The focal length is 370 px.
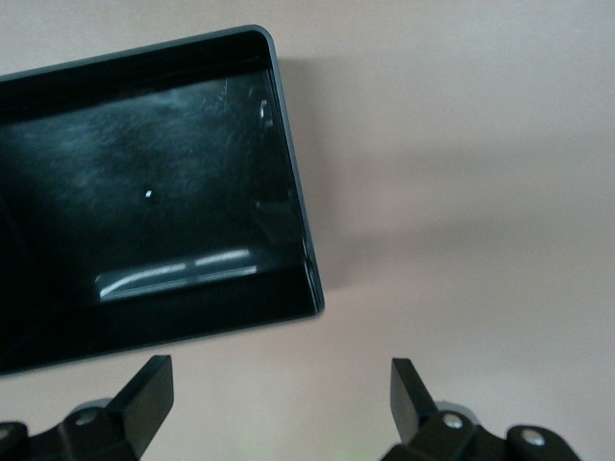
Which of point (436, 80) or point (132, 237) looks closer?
point (436, 80)

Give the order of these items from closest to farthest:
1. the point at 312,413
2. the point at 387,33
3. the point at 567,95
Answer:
the point at 387,33 < the point at 567,95 < the point at 312,413

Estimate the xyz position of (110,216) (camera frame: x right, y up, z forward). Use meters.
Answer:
(-0.213, 0.016, 0.394)

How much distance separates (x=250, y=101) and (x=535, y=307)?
42.2 cm

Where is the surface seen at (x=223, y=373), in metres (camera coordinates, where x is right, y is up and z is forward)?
(-0.111, -0.182, 0.476)

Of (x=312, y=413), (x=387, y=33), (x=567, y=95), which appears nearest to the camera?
(x=387, y=33)

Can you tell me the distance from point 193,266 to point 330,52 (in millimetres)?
266

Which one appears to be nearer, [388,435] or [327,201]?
[327,201]

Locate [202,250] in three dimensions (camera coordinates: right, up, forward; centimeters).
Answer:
(-11.9, -2.0, 41.2)

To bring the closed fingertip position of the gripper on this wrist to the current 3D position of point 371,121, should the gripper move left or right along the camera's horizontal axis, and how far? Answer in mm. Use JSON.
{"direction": "right", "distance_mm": 73}

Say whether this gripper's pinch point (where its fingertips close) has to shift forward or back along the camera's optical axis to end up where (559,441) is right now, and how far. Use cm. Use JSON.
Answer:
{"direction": "back", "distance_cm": 6.8}

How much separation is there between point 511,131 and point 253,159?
27.2cm

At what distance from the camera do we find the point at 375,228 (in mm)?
418

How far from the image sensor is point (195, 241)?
0.408 metres

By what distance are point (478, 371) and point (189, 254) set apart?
1.319 feet

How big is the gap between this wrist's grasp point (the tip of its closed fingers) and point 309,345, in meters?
0.315

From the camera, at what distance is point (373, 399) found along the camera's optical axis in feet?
1.649

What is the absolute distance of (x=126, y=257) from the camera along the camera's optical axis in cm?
41.1

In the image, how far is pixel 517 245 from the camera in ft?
1.425

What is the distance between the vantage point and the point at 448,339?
47.5cm

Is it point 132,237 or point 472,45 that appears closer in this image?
point 472,45

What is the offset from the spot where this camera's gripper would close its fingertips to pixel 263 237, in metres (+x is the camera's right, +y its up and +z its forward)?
(-0.040, 0.053, 0.246)

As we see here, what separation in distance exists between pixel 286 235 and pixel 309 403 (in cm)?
24.7

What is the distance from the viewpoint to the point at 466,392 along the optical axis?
506mm

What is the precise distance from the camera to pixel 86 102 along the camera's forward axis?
35.4 cm

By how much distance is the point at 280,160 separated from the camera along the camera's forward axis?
15.03 inches

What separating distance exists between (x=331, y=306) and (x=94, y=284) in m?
0.273
